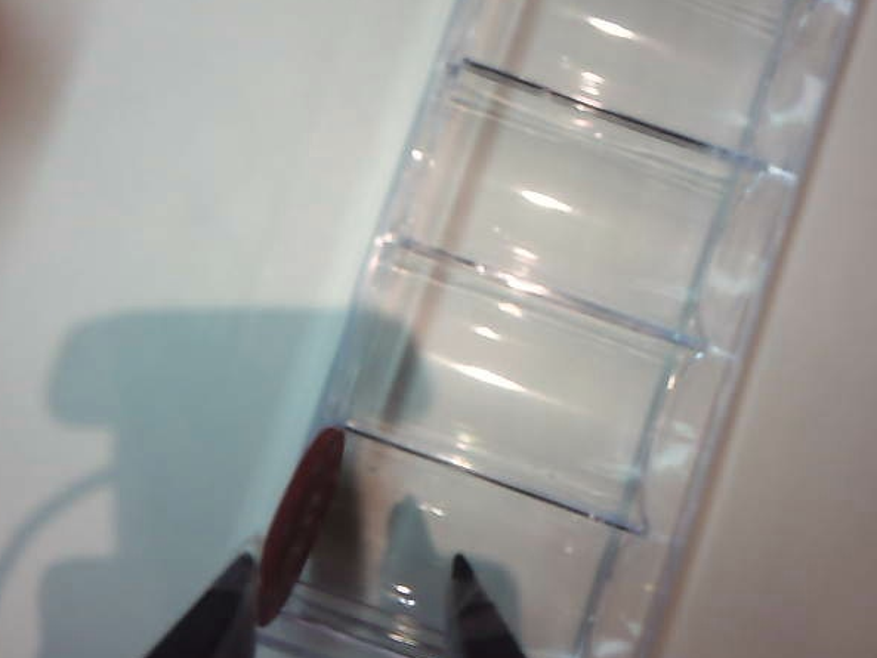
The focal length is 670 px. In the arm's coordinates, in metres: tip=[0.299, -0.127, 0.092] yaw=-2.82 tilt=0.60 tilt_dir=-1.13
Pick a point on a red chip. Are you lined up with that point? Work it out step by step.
Red chip: at (303, 506)
Where the gripper would land if it went straight down: (395, 501)
Error right in the picture ≈ -0.013 m
Error up in the picture ≈ 0.004 m
Picture right, in the arm's axes = (cos(yaw), sin(yaw)) = (cos(-2.82), sin(-2.82)) = (-0.949, -0.316)
Picture up, in the arm's axes = (-sin(yaw), cos(yaw)) = (0.316, -0.949)
Move = error right × picture right + error up × picture up = -0.013 × (-0.949, -0.316) + 0.004 × (0.316, -0.949) = (0.014, 0.000) m
New position = tip + move = (0.299, -0.127) + (0.014, 0.000) = (0.313, -0.127) m
Length of the move = √(0.014² + 0.000²) = 0.014 m
Lined up (within 0.02 m)? 0.014 < 0.02, so yes
